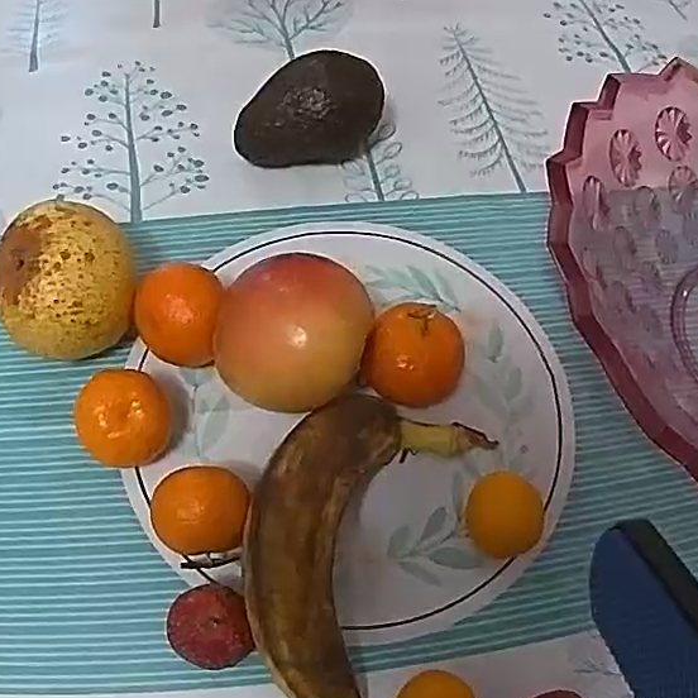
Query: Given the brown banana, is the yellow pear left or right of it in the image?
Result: left
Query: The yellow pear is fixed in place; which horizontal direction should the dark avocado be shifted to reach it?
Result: left
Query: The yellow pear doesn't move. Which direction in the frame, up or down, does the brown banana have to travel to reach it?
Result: up
